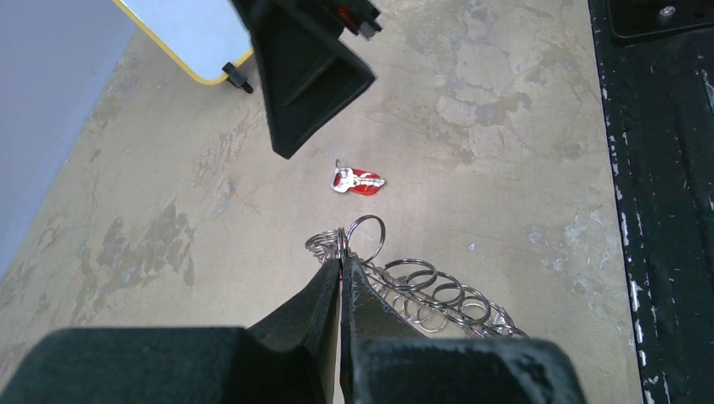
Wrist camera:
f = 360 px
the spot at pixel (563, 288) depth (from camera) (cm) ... 24.1
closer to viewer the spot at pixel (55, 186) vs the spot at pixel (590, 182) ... spot at pixel (590, 182)
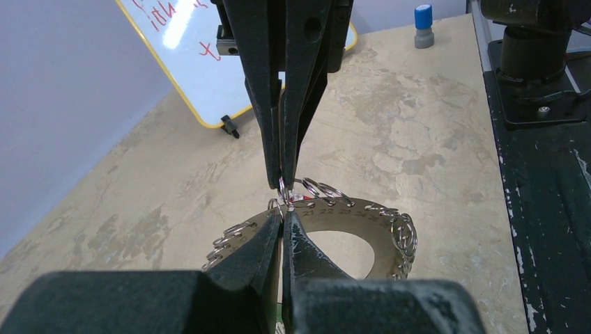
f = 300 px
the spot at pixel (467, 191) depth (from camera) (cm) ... 29.9
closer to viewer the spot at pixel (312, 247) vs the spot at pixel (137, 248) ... spot at pixel (312, 247)
